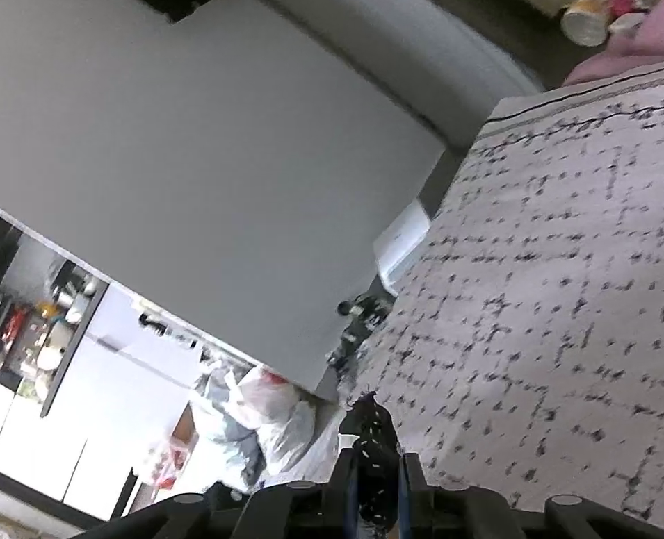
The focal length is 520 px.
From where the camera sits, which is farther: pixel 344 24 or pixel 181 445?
pixel 181 445

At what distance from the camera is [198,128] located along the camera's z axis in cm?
133.6

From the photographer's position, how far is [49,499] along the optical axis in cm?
252.9

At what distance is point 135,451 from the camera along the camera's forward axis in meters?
2.340

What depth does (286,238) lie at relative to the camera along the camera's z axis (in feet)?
4.711

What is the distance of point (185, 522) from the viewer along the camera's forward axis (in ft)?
0.255

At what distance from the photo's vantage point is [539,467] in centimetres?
29.6

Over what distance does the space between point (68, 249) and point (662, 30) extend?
1.293 m

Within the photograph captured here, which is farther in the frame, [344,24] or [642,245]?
[344,24]

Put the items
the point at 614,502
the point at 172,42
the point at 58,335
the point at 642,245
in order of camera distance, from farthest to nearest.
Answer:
1. the point at 58,335
2. the point at 172,42
3. the point at 642,245
4. the point at 614,502

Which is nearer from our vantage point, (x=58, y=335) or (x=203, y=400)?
(x=203, y=400)

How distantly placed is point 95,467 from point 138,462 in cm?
68.1

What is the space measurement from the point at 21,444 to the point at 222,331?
205.9 centimetres

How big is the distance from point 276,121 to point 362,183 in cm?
31.3

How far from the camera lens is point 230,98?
1369 mm

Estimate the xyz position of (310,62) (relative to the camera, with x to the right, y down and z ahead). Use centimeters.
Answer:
(-7.3, -61.7, 145.8)

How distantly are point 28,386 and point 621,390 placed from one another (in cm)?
277.9

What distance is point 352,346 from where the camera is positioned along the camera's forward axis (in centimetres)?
135.7

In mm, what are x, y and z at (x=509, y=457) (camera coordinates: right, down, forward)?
(120, 126, 321)

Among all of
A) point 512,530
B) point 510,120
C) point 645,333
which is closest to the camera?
point 512,530

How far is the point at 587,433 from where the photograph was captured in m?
0.278

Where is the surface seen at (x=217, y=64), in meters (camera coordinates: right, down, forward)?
(-0.324, -0.574, 1.347)

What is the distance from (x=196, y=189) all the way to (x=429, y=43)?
713mm
